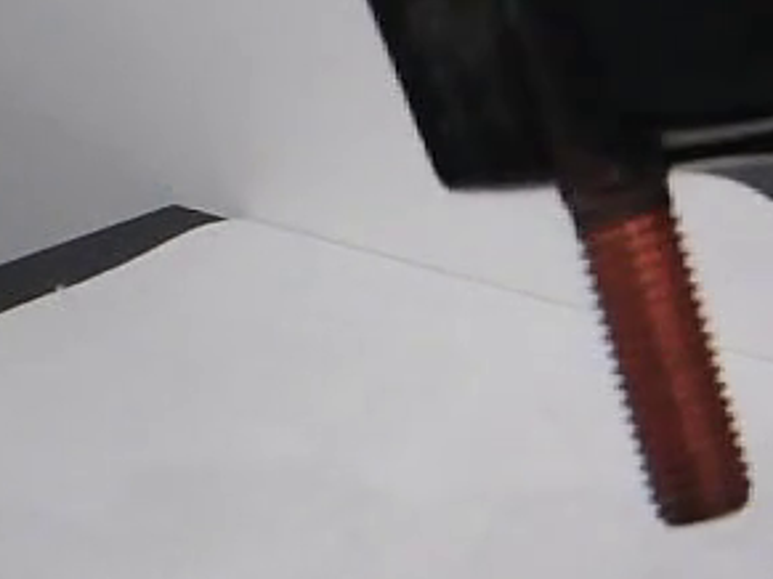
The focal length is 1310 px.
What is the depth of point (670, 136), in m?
0.10
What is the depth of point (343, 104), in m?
0.76
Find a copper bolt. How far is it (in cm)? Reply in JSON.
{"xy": [644, 282], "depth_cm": 10.3}
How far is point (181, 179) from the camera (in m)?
0.83
